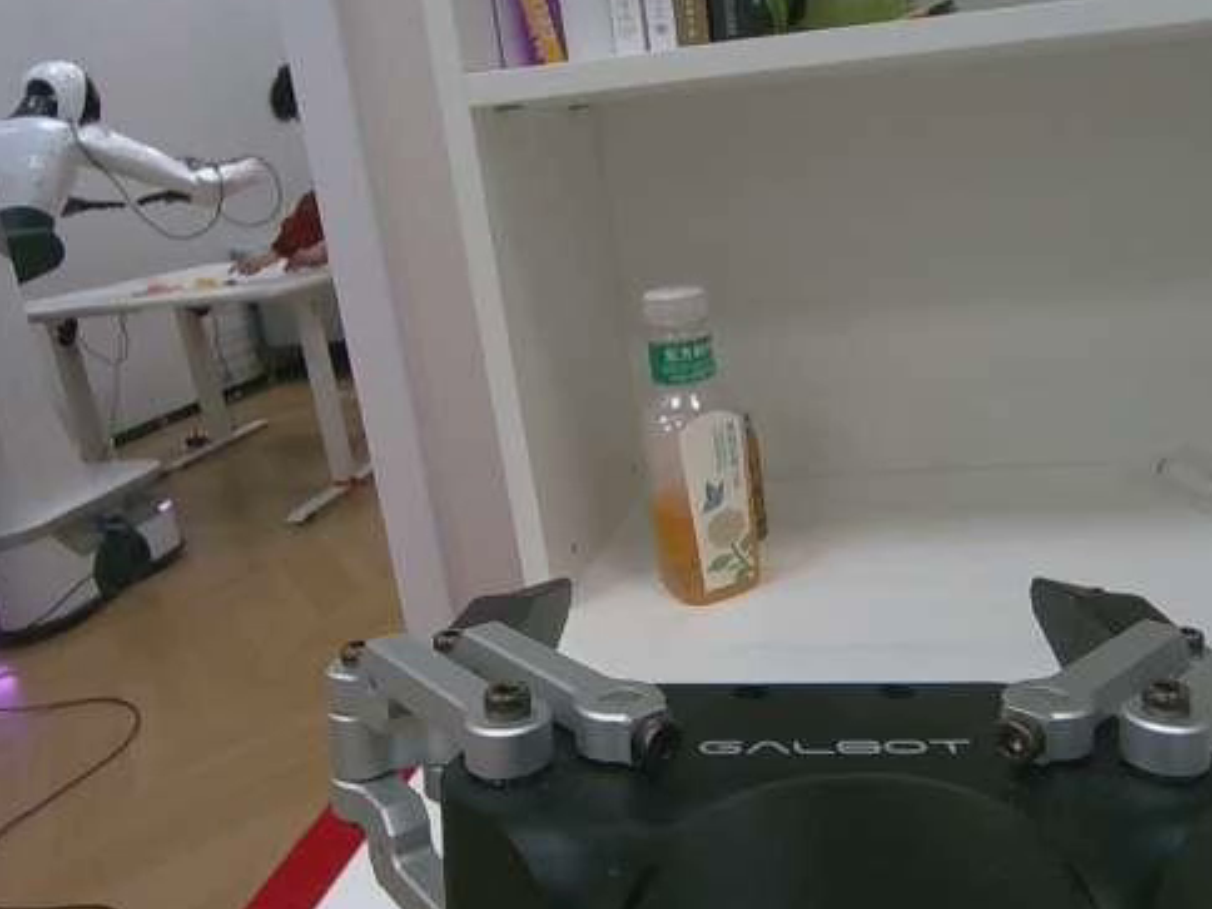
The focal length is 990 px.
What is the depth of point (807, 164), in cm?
78.2
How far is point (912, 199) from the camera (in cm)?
77.7
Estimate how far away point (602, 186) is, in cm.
80.2
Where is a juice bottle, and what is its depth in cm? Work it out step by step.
Position in the image: (707, 502)
Edges: (682, 286), (717, 599)
Size in pixels = sqrt((717 - 682)**2 + (599 - 286)**2) = 315 px
True size ~ 20.4 cm
Distance = focal length * true size / size in pixels = 990 * 20.4 / 315 = 64.1 cm
